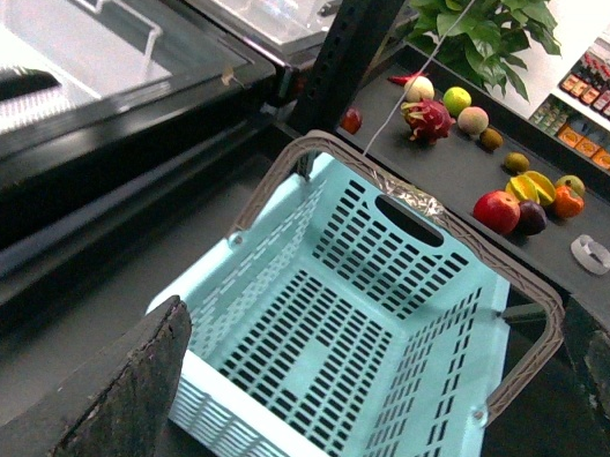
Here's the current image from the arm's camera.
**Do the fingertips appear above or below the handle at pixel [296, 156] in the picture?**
below

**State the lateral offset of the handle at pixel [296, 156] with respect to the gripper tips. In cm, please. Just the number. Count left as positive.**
+3.6

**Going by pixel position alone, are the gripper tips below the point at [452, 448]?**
no

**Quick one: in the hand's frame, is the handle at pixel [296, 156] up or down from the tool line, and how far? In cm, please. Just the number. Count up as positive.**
-8.9

